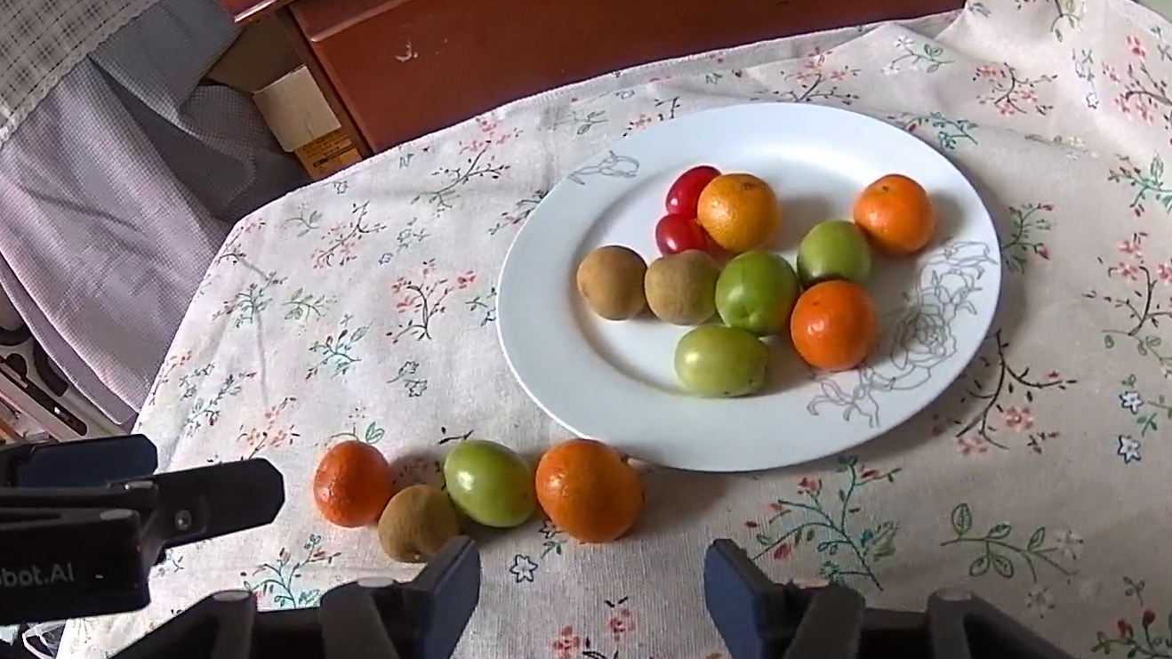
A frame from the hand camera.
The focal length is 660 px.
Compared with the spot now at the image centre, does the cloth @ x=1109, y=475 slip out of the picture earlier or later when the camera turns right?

later

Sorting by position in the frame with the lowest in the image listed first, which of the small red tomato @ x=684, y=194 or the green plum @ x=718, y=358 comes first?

the green plum

